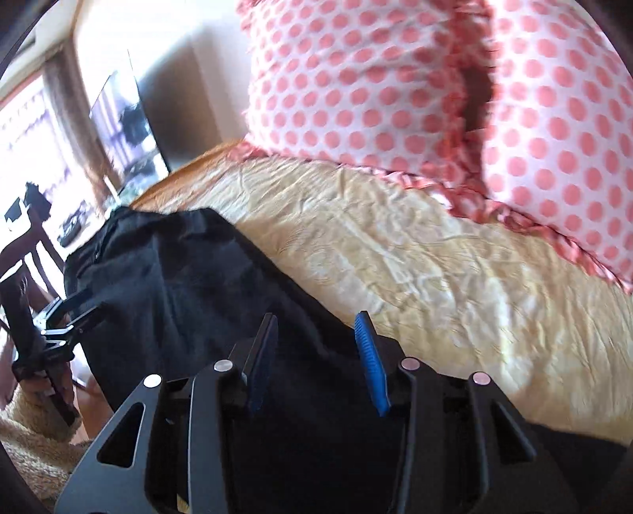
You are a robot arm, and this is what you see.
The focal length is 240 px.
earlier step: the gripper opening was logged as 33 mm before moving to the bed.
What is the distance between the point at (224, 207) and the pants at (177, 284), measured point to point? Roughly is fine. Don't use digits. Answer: Fifteen centimetres
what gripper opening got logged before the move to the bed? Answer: it was logged as 33 mm.
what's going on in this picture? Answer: a gripper with two dark jaws is held over a black piece of fabric on a bed, with frilly pillows behind it and another gripper held by someone at the left.
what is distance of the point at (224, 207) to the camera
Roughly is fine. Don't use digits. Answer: Thirty-six centimetres
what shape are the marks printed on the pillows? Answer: round dots
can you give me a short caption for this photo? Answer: black cloth laid out on a cream bed beneath a gripper.
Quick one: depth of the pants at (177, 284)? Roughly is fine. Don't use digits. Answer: Twenty-five centimetres
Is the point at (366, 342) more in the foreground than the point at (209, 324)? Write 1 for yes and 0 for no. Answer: 1
